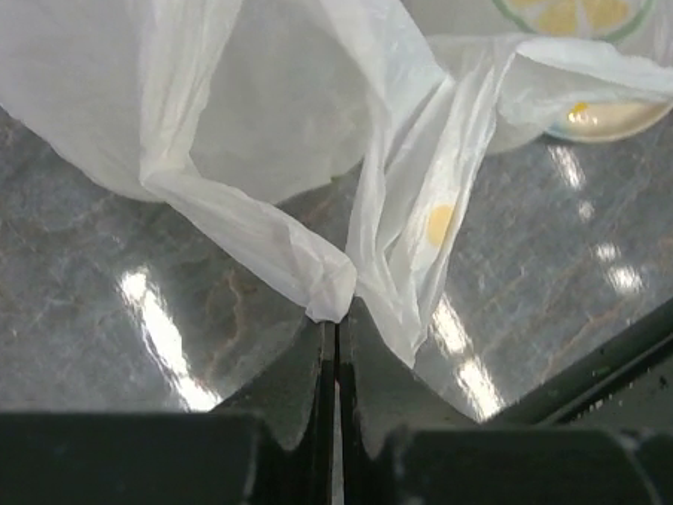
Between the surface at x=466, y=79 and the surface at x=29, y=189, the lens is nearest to the surface at x=466, y=79.
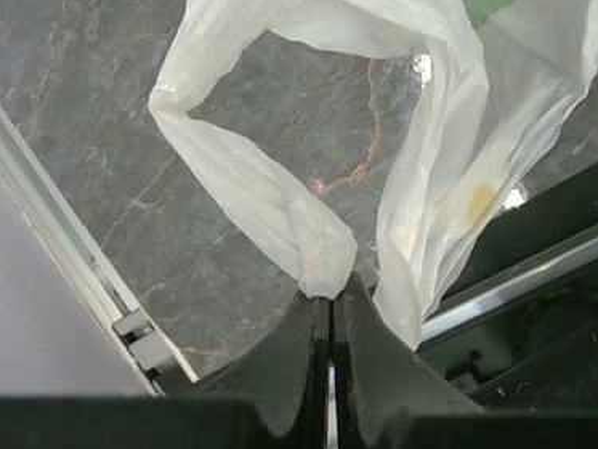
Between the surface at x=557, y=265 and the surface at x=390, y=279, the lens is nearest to the surface at x=390, y=279.
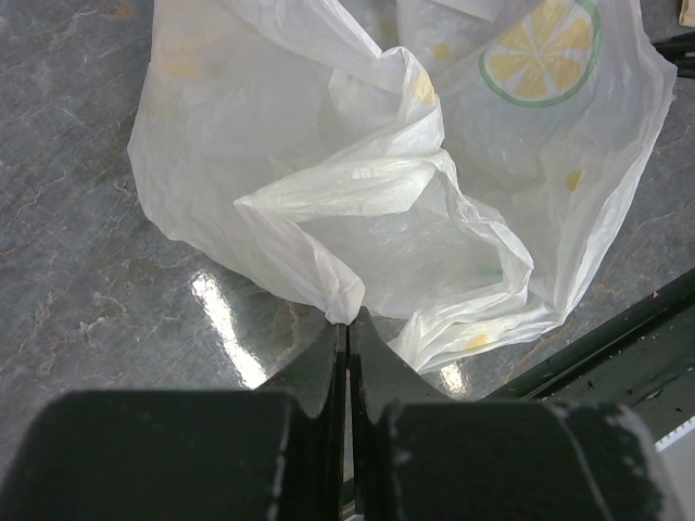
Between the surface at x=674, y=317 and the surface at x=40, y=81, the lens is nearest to the surface at x=40, y=81.
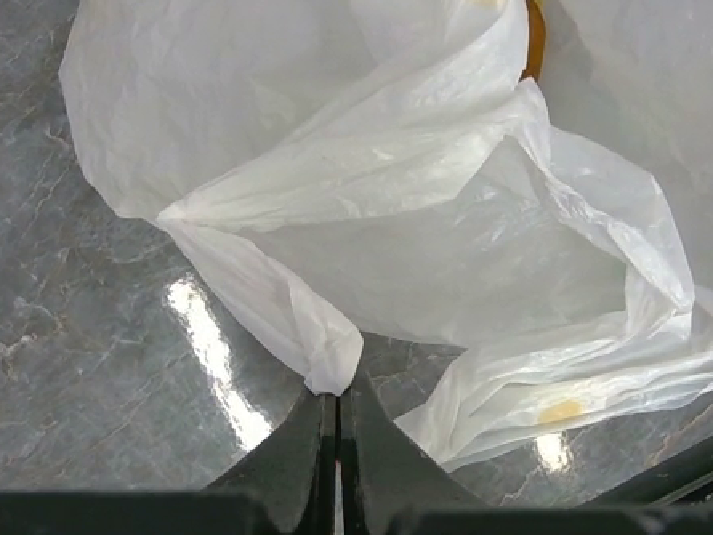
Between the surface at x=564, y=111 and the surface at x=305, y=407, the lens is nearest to the surface at x=305, y=407.
